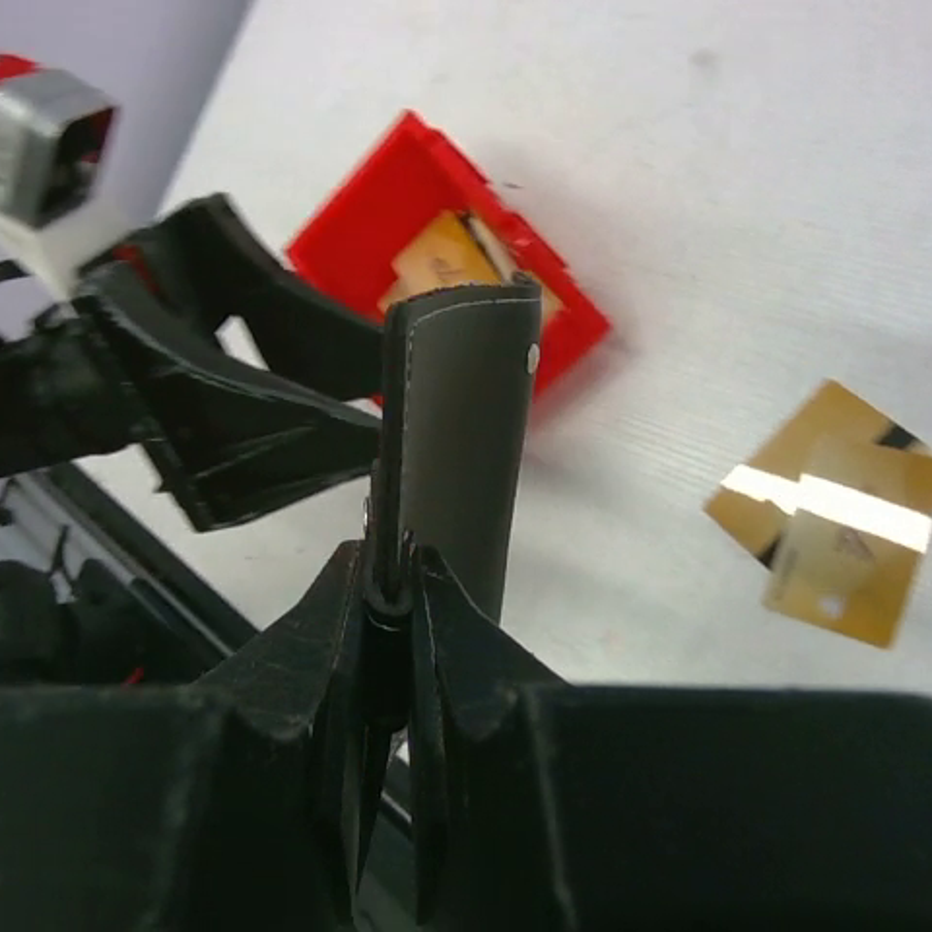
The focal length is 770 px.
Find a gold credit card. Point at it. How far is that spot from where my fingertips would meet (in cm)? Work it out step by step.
Where the fingertips would meet: pixel (388, 559), depth: about 14.9 cm
Gold credit card: pixel (855, 542), depth: about 33.5 cm
Forward = object depth - fingertip depth = 33.5 - 14.9 = 18.6 cm
Right of the fingertips: about 20.3 cm
Down from the fingertips: about 1.6 cm
Distance = sqrt(forward^2 + right^2 + down^2) = sqrt(18.6^2 + 20.3^2 + 1.6^2) = 27.6 cm
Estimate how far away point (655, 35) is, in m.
0.454
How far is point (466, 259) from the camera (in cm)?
48.8
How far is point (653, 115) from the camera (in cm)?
44.3
